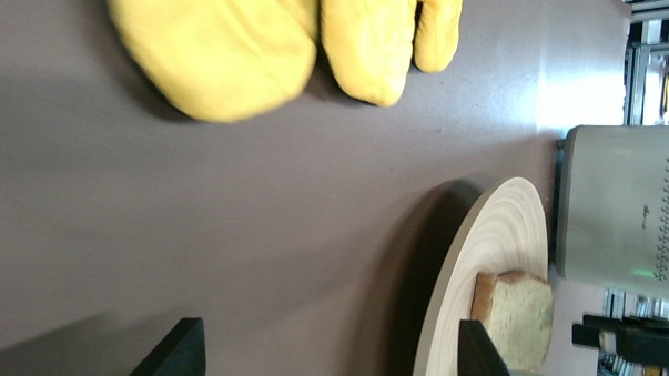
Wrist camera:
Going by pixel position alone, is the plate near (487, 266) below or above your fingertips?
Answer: above
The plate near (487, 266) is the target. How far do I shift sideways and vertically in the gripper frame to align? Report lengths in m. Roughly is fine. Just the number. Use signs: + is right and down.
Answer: [0.12, 0.03]
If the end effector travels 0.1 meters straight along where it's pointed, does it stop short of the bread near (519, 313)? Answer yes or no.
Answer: yes
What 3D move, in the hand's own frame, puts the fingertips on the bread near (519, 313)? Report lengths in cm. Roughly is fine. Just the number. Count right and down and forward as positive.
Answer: [16, 8, 22]
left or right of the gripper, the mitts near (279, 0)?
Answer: left
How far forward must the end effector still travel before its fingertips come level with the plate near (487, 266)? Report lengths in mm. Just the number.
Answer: 205
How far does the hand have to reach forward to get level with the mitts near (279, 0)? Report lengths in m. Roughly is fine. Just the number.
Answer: 0.02
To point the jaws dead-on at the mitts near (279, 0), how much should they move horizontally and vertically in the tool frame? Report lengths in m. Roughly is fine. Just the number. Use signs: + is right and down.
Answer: [-0.02, -0.14]
